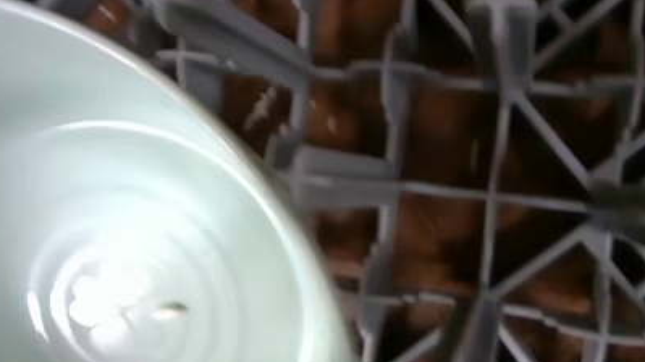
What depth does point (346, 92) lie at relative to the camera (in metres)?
0.195

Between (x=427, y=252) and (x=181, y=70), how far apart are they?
0.366 feet

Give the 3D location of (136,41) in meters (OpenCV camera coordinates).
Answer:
(-0.068, -0.052, 0.208)

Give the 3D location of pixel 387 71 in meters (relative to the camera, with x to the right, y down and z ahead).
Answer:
(0.023, -0.038, 0.186)

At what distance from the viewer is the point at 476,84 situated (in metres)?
0.179

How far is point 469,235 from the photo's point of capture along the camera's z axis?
178 mm

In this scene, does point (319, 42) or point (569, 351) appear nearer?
point (569, 351)

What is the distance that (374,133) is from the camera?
7.57 inches

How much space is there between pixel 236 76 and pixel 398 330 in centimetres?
11.3

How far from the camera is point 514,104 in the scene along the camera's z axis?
173 mm

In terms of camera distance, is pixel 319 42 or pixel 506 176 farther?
pixel 319 42

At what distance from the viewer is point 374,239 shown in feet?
0.626

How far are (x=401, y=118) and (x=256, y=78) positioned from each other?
58 millimetres

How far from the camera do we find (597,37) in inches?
6.52

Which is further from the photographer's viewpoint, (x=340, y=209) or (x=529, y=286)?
(x=340, y=209)

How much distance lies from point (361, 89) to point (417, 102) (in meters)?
0.021

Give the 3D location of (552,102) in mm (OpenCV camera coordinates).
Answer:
(78, -27, 170)

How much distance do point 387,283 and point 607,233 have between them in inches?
3.03

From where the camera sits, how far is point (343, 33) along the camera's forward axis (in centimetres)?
19.6

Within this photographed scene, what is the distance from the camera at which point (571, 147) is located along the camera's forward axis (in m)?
0.167
